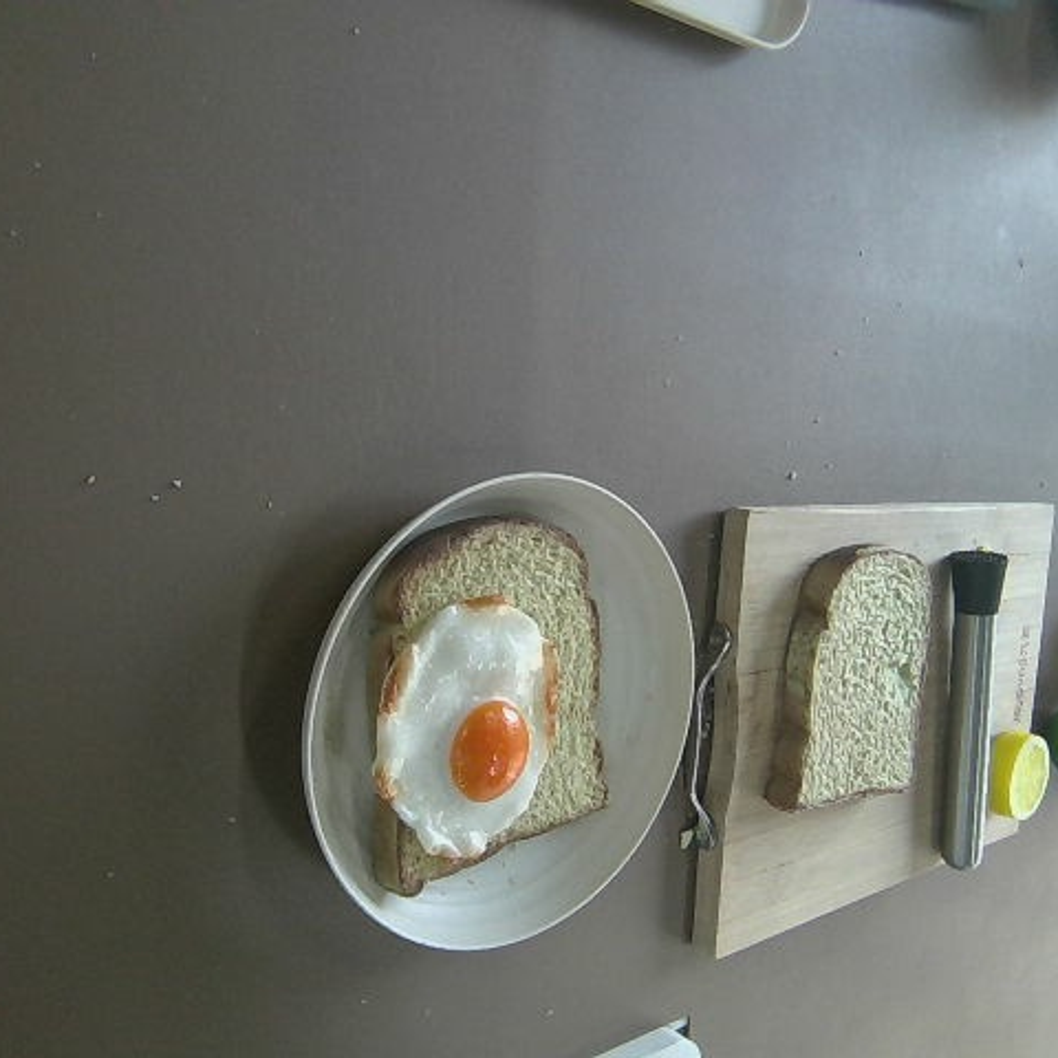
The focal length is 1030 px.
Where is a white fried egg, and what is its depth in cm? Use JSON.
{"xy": [466, 721], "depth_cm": 39.1}
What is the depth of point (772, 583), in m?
0.528
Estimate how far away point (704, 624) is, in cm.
52.2
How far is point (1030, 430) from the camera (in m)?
0.708
